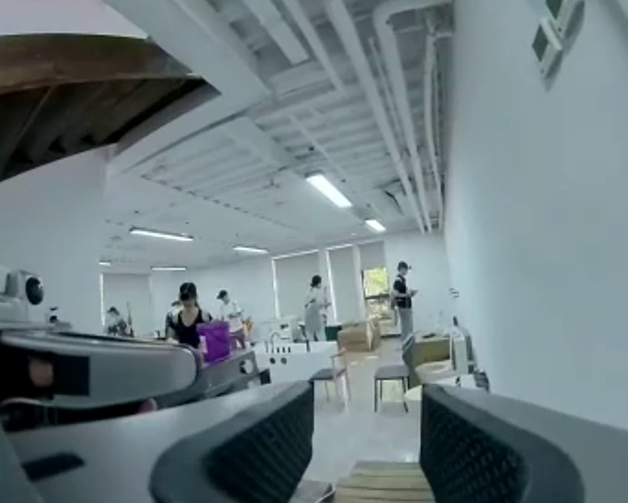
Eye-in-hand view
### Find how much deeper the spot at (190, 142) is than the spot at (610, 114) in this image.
1.9 metres

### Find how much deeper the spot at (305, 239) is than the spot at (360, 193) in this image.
0.7 metres

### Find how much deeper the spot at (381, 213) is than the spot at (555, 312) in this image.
3.0 metres

